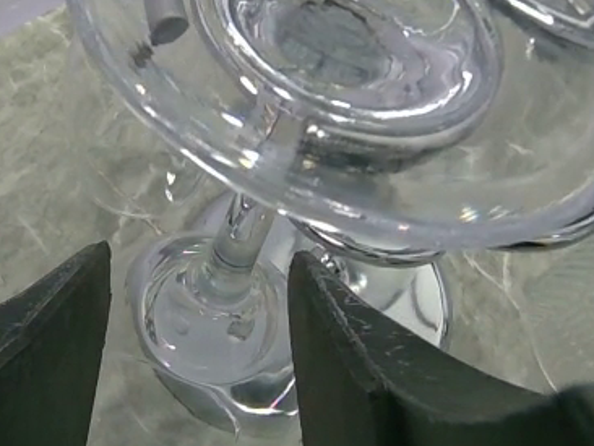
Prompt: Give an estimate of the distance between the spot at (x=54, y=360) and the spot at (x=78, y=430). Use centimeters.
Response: The spot at (x=54, y=360) and the spot at (x=78, y=430) are 2.5 cm apart.

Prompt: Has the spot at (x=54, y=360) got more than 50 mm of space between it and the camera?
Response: Yes

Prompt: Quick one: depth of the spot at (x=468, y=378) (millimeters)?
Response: The distance between the lens and the spot at (x=468, y=378) is 81 mm.

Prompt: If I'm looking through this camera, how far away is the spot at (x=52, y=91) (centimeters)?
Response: Along the camera's viewing axis, the spot at (x=52, y=91) is 38.4 cm out.

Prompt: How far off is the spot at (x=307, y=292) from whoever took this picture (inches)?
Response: The depth of the spot at (x=307, y=292) is 4.7 in.

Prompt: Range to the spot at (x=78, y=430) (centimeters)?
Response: In camera coordinates, the spot at (x=78, y=430) has a depth of 11.8 cm.

